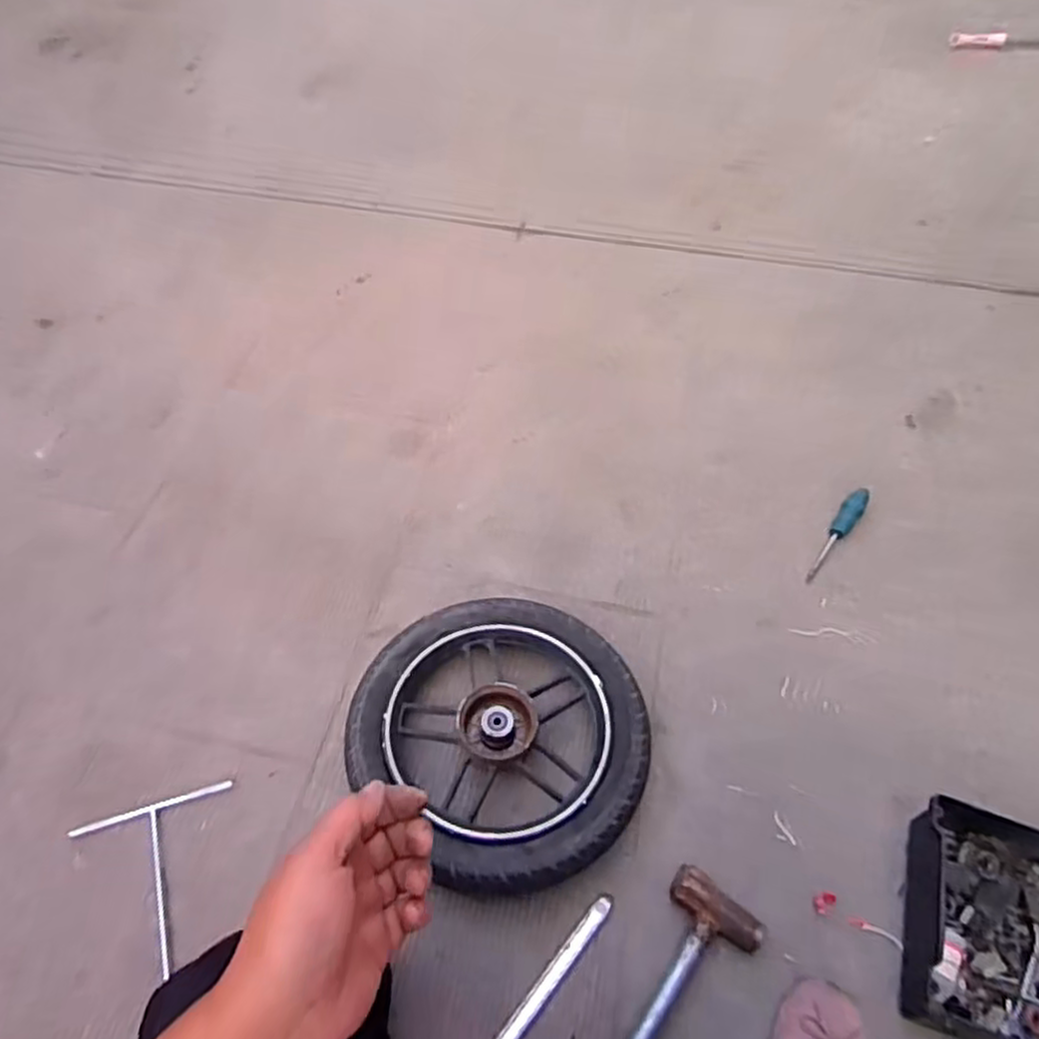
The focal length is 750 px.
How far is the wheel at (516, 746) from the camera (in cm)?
88.8
